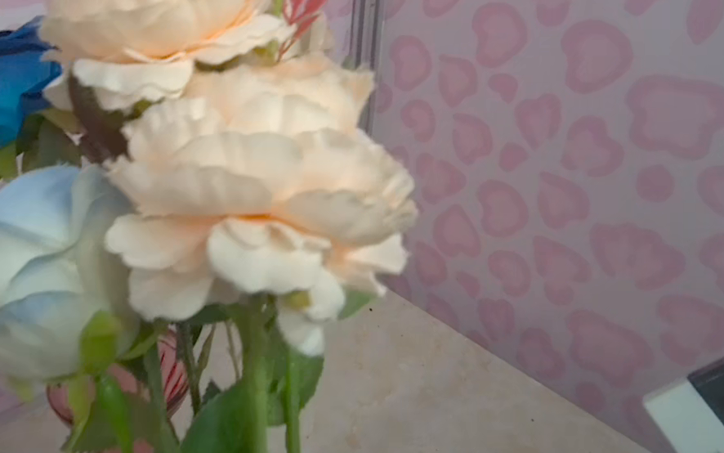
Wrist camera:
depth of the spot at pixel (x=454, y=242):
84.1 cm.
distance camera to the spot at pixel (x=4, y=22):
45.3 cm.
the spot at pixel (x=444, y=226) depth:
84.2 cm.
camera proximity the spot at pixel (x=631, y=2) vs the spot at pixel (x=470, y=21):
The spot at pixel (x=631, y=2).
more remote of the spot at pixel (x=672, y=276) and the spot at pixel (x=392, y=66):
The spot at pixel (x=392, y=66).
